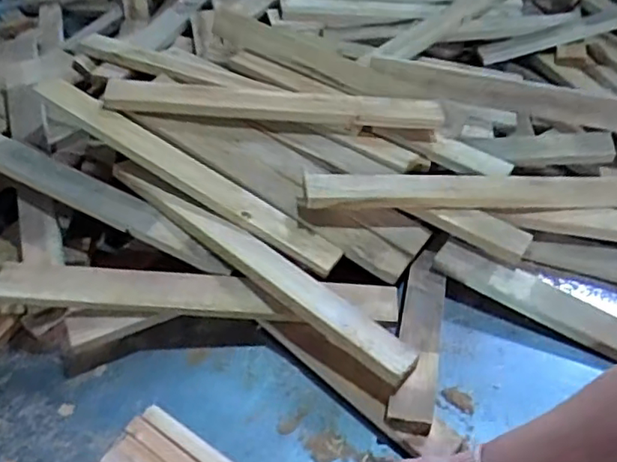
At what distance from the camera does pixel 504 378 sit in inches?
28.87

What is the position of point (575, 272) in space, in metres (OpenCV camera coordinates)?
(0.383, 0.060, 0.851)

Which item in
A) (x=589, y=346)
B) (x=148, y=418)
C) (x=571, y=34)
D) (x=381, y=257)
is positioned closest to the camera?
(x=148, y=418)

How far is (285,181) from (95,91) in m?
0.424

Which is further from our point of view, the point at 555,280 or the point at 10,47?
the point at 10,47

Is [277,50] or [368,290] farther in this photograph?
[277,50]

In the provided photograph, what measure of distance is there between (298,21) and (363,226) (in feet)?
2.065

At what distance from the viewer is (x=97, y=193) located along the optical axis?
0.869m

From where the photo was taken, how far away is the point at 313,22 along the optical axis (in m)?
1.335

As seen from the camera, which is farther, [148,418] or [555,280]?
[555,280]

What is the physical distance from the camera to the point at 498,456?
501 mm

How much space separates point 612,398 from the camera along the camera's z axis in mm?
470

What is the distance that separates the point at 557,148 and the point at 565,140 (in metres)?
0.019

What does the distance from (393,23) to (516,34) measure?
265 mm

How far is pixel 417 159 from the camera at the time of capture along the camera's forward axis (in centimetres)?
95.9

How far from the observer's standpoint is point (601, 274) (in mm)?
845

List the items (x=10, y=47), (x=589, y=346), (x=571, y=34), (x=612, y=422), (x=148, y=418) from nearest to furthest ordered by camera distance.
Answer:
(x=612, y=422) < (x=148, y=418) < (x=589, y=346) < (x=10, y=47) < (x=571, y=34)

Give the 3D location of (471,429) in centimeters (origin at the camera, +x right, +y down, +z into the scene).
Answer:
(19.0, 23.1, 69.2)

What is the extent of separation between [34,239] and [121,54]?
0.366m

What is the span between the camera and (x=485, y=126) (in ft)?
3.417

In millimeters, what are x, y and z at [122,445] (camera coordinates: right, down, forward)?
(-200, 231, 636)

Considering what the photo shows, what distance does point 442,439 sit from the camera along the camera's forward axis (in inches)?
25.70

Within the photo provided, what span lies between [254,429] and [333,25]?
38.19 inches
